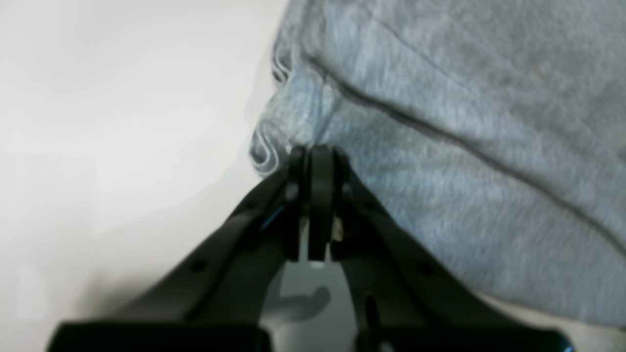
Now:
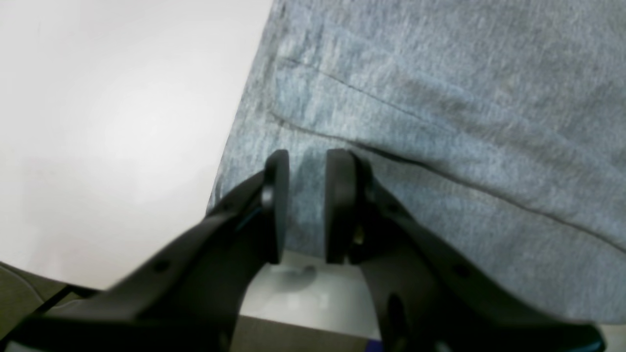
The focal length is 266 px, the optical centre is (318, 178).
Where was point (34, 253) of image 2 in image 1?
out of view
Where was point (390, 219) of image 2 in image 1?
on the gripper
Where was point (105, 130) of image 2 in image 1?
out of view
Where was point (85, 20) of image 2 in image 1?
out of view
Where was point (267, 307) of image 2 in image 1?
out of view
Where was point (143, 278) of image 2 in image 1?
on the gripper
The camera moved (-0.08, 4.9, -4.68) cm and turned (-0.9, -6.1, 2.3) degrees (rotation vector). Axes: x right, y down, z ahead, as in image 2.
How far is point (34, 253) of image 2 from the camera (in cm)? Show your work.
Same point in image 1: out of view, so can't triangulate
Estimated depth ≈ 13.8 cm
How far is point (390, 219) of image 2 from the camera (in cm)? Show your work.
Same point in image 1: it moves with the camera, so can't triangulate
Estimated depth ≈ 8.0 cm
